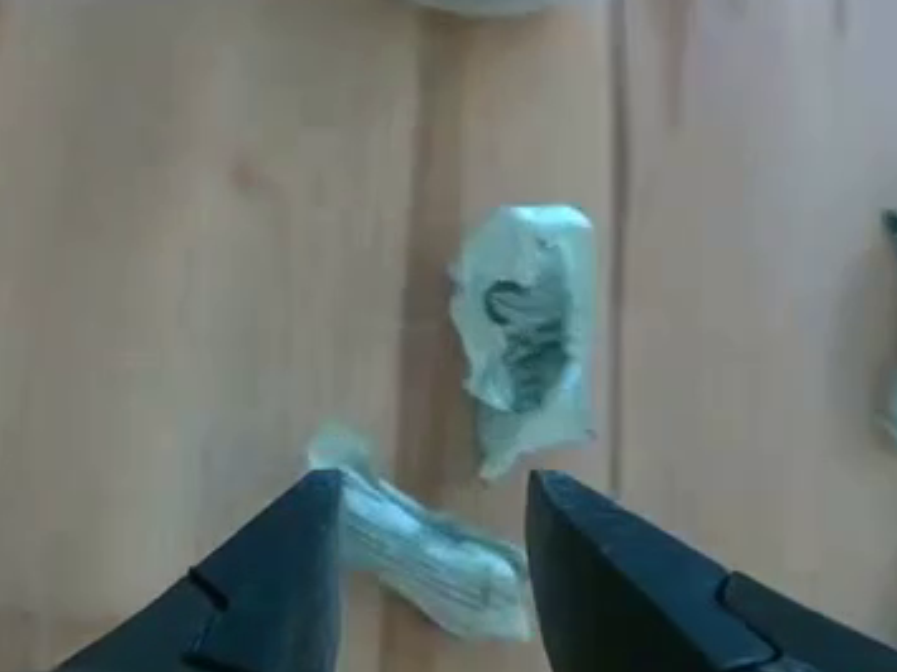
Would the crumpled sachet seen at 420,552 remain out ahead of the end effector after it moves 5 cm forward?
No.
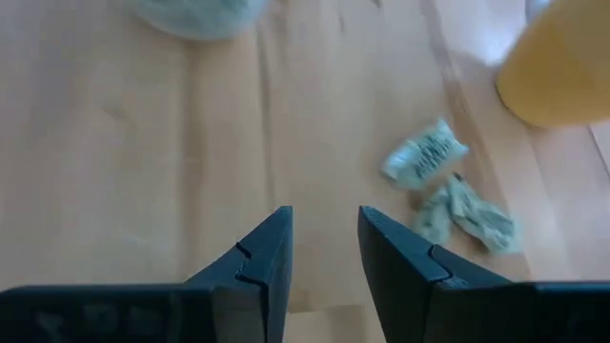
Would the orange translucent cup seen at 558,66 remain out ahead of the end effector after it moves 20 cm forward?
No.
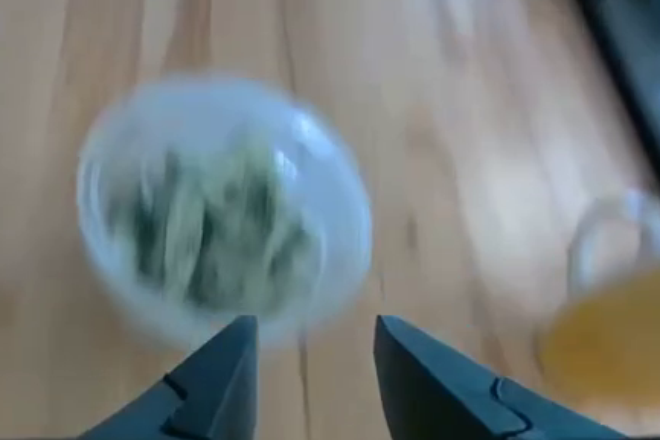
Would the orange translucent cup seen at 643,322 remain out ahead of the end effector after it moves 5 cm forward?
Yes.
